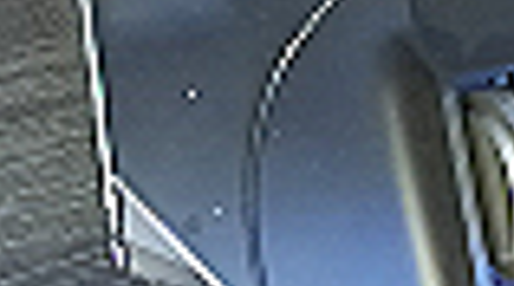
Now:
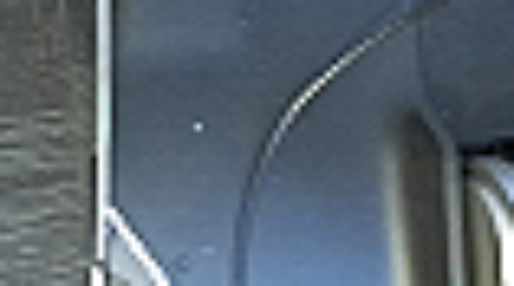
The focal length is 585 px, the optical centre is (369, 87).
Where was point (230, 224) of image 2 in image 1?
[235, 183]
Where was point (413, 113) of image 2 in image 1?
[407, 53]
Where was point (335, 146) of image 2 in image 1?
[331, 95]
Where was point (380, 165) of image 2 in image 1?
[380, 109]
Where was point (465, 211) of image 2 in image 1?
[470, 144]
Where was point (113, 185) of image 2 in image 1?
[114, 154]
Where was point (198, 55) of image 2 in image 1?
[182, 19]
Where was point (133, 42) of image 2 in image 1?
[114, 13]
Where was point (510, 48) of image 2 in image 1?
out of view
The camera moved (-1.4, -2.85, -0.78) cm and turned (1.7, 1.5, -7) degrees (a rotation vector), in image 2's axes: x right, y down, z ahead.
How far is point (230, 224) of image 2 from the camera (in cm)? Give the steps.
In image 1: (235, 183)
Lens distortion: small
Without the rotation = (235, 183) rotated by (-1.7, -1.5, 7) degrees = (206, 183)
Parallax in y = 183 - 224 = -41 px
Pixels from centre = 183 - 87 = 96 px
Depth = (focal length · move down - pixels from centre · move ahead) / parallax = (585 · (-2.85) - 96 · (-0.78)) / (-41) = (-1667.25 - (-74.88)) / (-41) = -1592.37 / (-41) = 38.8 cm
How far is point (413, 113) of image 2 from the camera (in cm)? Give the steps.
In image 1: (407, 53)
Lens distortion: small
Without the rotation = (407, 53) rotated by (-1.7, -1.5, 7) degrees = (394, 74)
Parallax in y = 74 - 113 = -39 px
Pixels from centre = 74 - 87 = -13 px
Depth = (focal length · move down - pixels from centre · move ahead) / parallax = (585 · (-2.85) - (-13) · (-0.78)) / (-39) = (-1667.25 - 10.14) / (-39) = -1677.39 / (-39) = 43.0 cm
